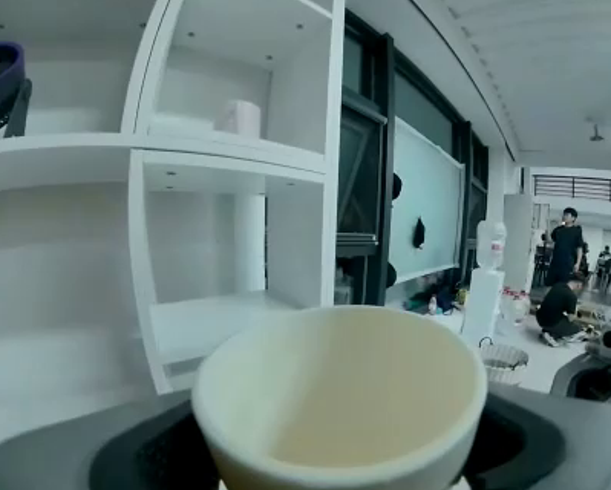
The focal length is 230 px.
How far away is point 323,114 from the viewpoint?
38.2cm

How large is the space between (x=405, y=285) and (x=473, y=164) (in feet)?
7.645

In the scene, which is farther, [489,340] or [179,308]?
[489,340]

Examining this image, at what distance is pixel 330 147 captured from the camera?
0.386m

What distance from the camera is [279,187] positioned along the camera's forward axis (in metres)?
0.434

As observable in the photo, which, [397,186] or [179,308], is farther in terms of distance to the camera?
[397,186]

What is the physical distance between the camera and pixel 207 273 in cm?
57.8

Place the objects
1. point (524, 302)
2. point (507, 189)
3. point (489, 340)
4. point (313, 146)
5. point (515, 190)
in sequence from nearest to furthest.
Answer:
point (313, 146) < point (489, 340) < point (524, 302) < point (507, 189) < point (515, 190)

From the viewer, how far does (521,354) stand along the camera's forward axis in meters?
1.147

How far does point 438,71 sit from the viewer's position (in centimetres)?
163.8

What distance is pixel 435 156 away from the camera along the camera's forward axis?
6.549 ft

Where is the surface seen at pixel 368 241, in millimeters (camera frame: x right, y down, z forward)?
(388, -28, 1401)

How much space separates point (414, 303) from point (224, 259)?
202.0cm

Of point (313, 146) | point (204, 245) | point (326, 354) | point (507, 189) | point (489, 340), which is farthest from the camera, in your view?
point (507, 189)

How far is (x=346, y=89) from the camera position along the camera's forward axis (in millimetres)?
1167

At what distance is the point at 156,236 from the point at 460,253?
9.710 ft

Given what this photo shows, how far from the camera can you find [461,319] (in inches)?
77.20

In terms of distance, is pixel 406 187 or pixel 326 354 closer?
pixel 326 354

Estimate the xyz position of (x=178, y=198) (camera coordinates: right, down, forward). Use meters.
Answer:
(-0.299, -0.114, 0.520)

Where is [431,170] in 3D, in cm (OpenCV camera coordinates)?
(115.3, -72.5, 195.9)

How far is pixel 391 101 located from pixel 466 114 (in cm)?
165.0

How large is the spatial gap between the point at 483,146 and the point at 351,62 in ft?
9.368

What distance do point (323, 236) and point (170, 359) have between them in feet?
0.970
